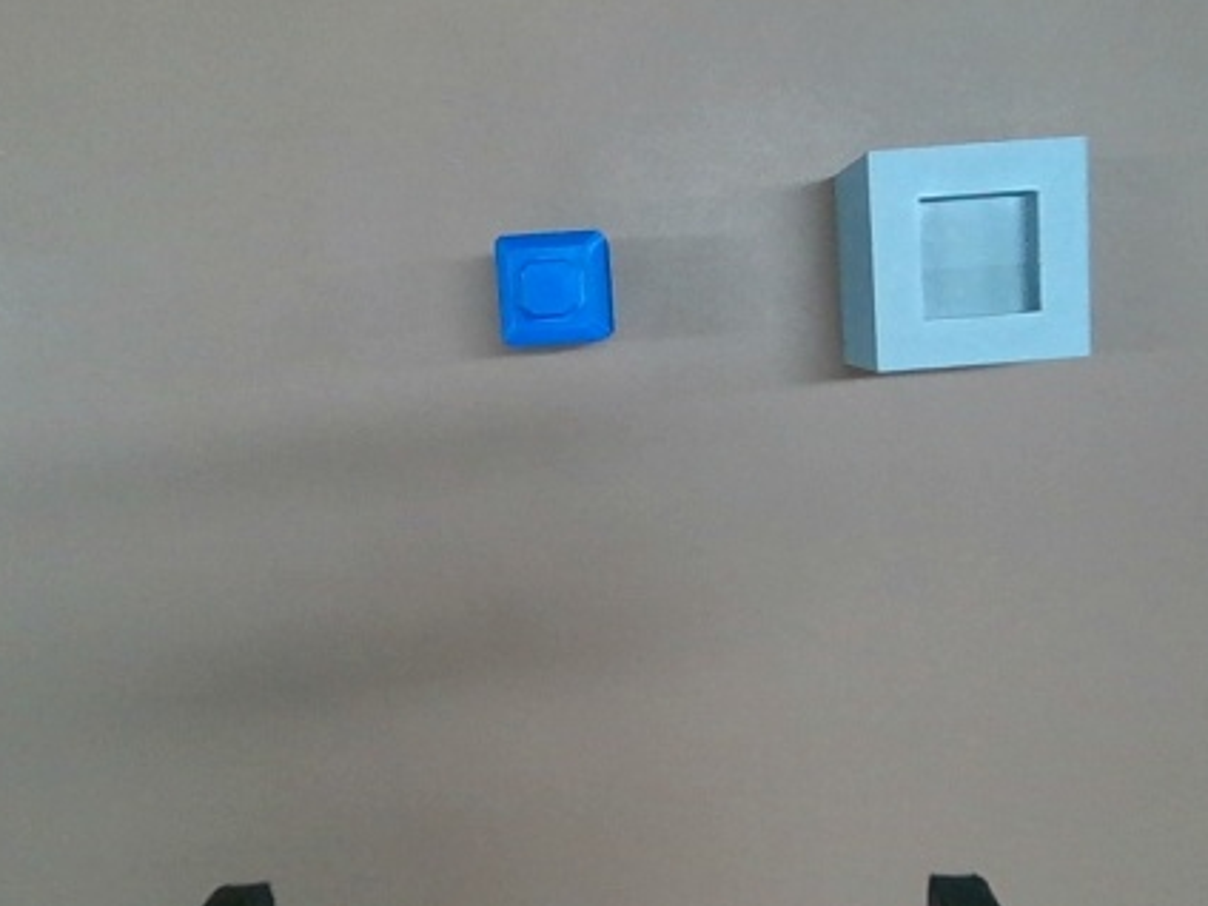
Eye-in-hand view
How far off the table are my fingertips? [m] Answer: 0.391
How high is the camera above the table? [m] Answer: 0.536
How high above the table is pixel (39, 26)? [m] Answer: 0.000
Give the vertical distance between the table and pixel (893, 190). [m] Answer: 0.077
